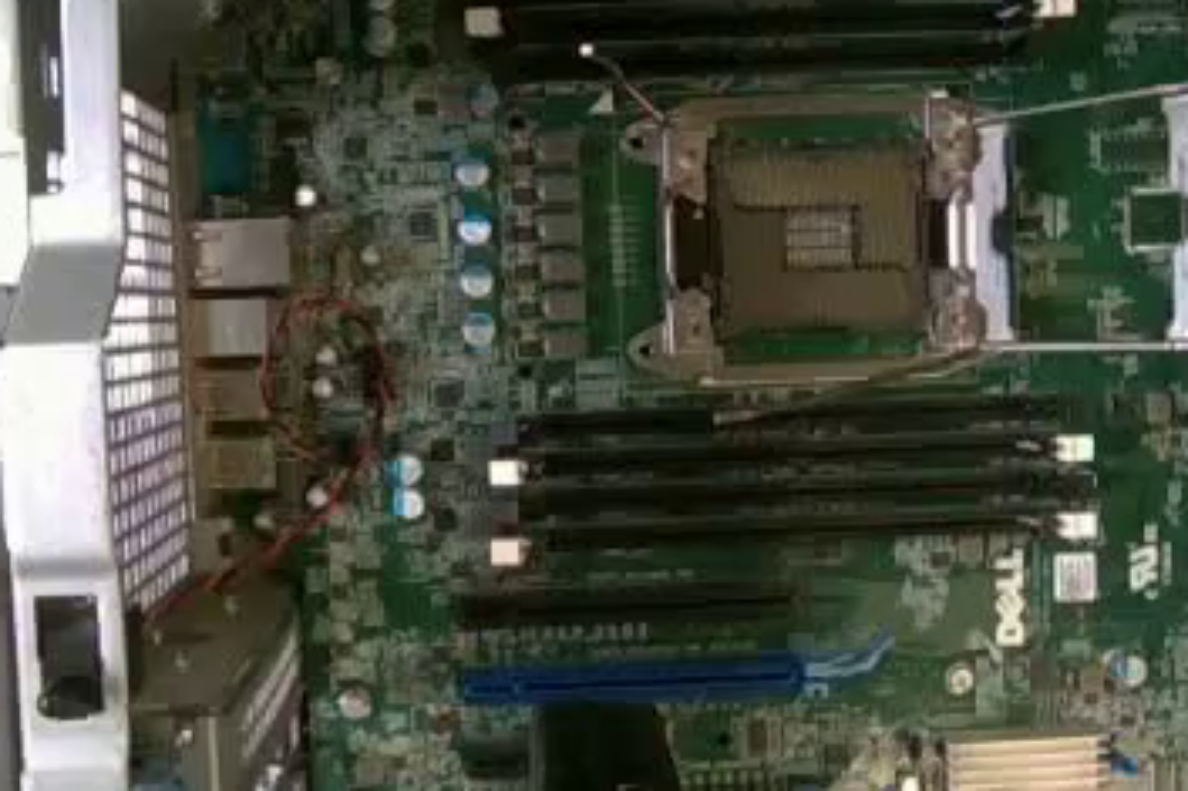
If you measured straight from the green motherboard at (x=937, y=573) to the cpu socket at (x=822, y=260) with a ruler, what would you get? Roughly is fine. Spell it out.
nine centimetres
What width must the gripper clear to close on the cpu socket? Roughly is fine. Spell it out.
eight centimetres
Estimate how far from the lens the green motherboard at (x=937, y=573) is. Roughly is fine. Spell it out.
thirty-six centimetres
